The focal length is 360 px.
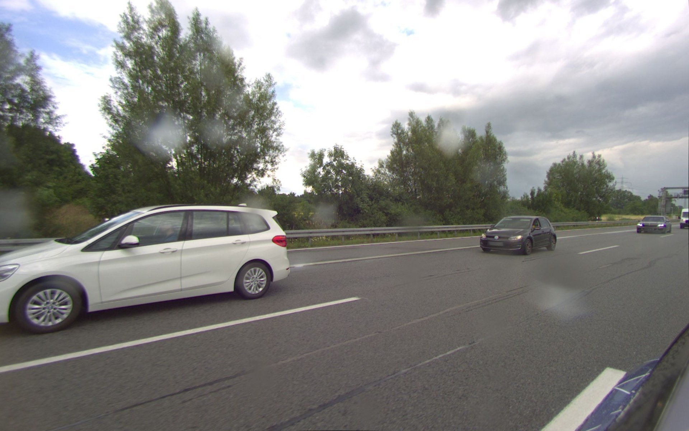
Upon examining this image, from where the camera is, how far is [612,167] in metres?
50.8

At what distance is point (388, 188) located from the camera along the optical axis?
26840mm

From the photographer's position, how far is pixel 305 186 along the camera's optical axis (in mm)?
24285

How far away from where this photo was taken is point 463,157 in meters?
31.1

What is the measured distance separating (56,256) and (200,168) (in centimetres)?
1197

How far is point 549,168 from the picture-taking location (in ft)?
179

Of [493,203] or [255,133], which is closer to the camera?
[255,133]

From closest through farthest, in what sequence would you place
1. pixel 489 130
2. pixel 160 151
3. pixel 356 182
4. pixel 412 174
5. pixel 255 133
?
pixel 160 151, pixel 255 133, pixel 356 182, pixel 412 174, pixel 489 130

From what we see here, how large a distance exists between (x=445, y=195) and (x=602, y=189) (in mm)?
35722

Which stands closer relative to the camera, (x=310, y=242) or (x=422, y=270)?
(x=422, y=270)

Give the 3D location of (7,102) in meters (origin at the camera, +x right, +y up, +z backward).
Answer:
(-11.80, 3.72, -12.65)

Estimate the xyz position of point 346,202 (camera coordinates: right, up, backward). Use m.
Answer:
(0.42, 0.57, -24.14)

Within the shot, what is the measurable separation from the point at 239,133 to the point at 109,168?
13409 mm

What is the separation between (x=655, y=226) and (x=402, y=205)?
2286 cm

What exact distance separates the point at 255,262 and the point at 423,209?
21533mm

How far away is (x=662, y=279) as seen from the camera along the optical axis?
8150mm

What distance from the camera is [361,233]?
18255 mm

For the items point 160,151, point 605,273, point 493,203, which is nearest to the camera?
point 605,273

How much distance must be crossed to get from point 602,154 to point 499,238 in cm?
4965

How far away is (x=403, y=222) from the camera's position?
2352 cm

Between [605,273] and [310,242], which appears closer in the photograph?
[605,273]

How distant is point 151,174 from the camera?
13.7m

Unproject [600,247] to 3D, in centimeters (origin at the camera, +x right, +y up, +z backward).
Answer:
(1144, -153, -1566)
